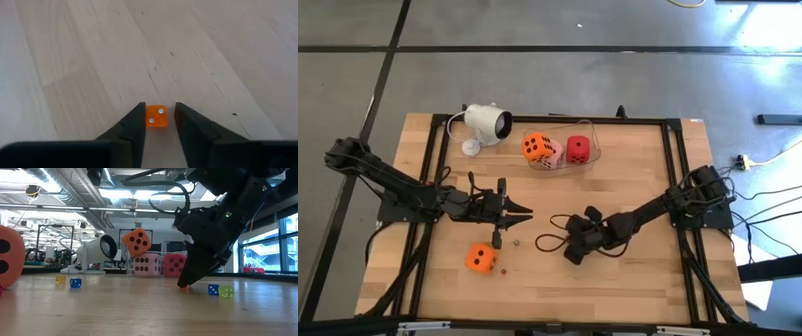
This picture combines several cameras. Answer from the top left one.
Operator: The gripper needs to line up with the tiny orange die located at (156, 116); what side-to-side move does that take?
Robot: 0.5 cm to the left.
